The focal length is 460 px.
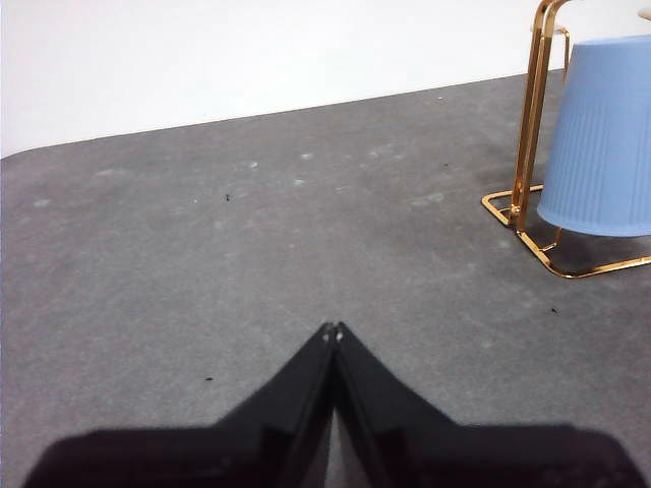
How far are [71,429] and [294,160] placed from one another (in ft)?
1.200

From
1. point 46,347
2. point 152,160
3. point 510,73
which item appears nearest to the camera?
point 46,347

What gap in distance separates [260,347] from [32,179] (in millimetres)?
457

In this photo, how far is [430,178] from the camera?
1.537ft

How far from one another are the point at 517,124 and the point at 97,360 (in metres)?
0.512

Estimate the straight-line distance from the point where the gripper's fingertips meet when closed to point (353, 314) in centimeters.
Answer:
18.1

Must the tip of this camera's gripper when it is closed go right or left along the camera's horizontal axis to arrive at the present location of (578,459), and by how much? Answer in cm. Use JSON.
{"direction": "right", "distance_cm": 2.8}

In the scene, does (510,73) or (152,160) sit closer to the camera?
(152,160)

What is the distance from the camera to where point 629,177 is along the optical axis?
26.4 centimetres

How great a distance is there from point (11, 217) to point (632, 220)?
1.845ft

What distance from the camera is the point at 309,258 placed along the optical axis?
0.372 metres

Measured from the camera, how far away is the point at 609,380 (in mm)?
248

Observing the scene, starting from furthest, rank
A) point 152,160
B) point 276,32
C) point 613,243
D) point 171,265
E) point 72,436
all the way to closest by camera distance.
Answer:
point 276,32, point 152,160, point 171,265, point 613,243, point 72,436

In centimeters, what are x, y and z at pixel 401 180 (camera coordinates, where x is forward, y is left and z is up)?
(47.3, -7.0, 6.6)

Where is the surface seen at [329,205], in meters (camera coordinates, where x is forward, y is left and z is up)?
(0.442, 0.004, 0.037)

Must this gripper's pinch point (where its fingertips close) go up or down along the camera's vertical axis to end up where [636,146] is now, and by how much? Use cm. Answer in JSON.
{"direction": "up", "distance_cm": 8.1}

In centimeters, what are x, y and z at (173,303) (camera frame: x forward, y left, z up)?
(34.2, 11.8, -4.4)

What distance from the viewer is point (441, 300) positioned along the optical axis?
31.5 cm

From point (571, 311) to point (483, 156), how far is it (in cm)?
24.8

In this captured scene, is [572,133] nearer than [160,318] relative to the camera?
Yes

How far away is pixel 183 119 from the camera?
696 millimetres

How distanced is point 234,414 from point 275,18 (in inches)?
26.14

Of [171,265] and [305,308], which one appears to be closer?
[305,308]

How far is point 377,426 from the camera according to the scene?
0.077 m

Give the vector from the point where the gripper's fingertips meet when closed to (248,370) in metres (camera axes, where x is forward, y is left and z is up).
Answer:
(0.148, 0.051, -0.050)

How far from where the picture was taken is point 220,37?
2.123ft

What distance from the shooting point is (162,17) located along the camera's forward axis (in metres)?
0.624
